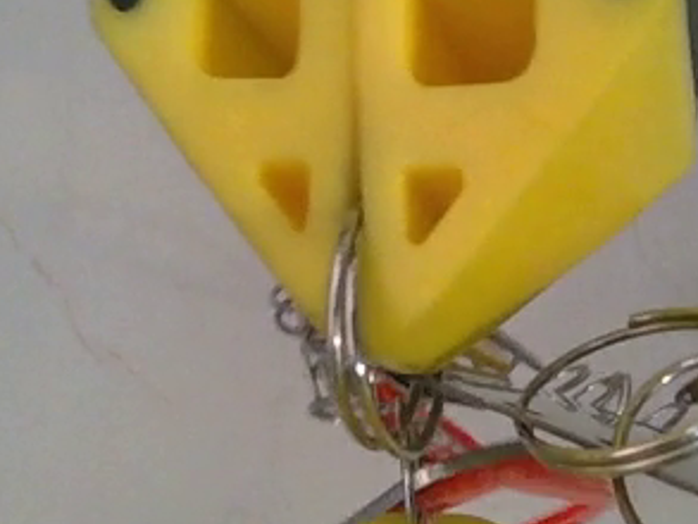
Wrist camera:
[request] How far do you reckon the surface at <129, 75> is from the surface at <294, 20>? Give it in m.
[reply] 0.015 m
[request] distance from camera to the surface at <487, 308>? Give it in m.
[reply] 0.079 m
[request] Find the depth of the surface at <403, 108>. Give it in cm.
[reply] 7.3 cm
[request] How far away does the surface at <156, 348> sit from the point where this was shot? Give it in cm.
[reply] 36.3 cm
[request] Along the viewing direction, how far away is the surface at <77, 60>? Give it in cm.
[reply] 42.5 cm
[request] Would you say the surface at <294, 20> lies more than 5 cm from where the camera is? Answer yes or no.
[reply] yes
